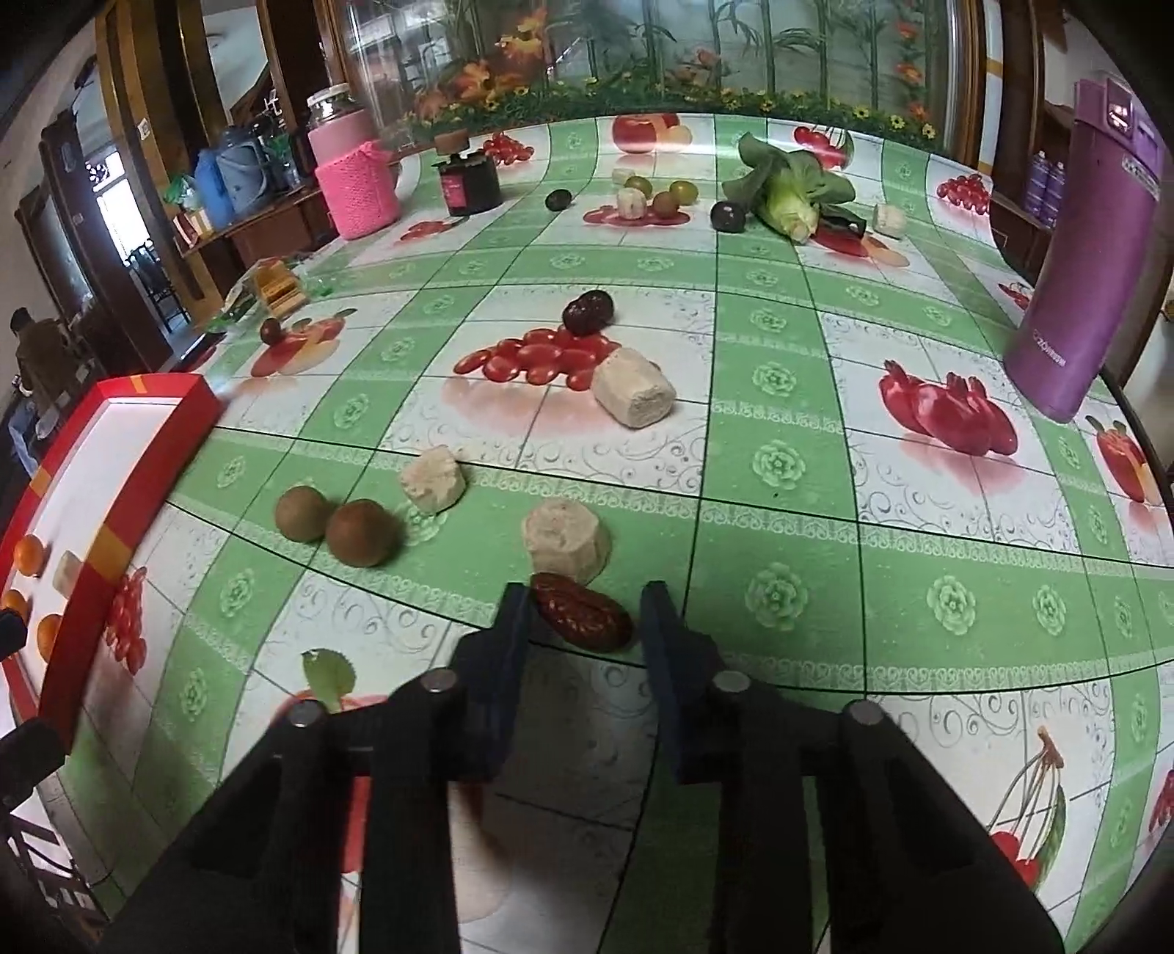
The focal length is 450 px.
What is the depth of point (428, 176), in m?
0.479
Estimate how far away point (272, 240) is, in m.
1.105
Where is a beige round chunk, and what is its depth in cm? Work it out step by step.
Location: (564, 538)
Opposite edges: (522, 528), (609, 550)
Span in pixels = √((609 − 522)² + (550 − 528)²) = 90 px
Physical span ≈ 2.7 cm
Distance = focal length × physical span ÷ span in pixels = 450 × 2.7 ÷ 90 = 13.5 cm
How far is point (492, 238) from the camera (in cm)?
31.9
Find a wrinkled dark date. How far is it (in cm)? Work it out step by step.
Location: (580, 614)
Opposite edges: (532, 593), (629, 640)
Span in pixels = √((629 − 532)² + (640 − 593)²) = 108 px
Physical span ≈ 3.0 cm
Distance = focal length × physical span ÷ span in pixels = 450 × 3.0 ÷ 108 = 12.5 cm
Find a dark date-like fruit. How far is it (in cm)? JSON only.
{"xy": [727, 216], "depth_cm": 28.0}
